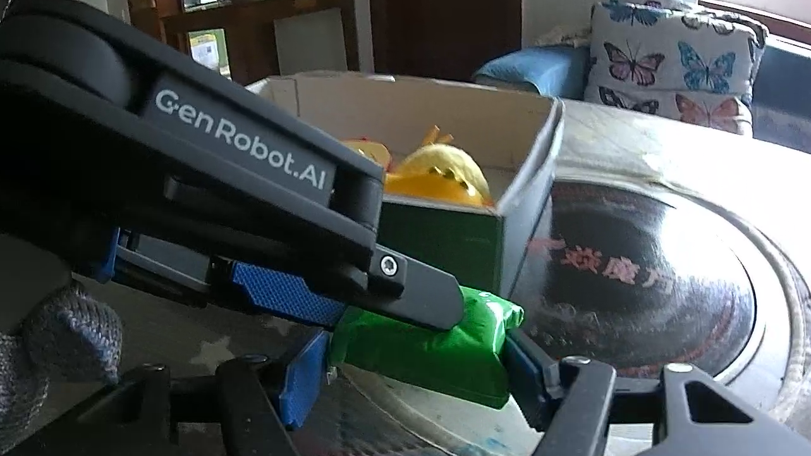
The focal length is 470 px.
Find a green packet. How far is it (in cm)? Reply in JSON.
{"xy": [454, 363], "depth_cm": 12.8}
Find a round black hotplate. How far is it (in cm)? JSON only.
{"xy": [630, 281], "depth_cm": 26.2}
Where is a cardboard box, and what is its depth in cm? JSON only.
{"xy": [511, 132], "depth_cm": 36.3}
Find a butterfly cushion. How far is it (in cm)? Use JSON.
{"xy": [686, 66], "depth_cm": 129.9}
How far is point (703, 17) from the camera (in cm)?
128.1
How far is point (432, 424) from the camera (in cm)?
18.3
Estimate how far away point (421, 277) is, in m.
0.127
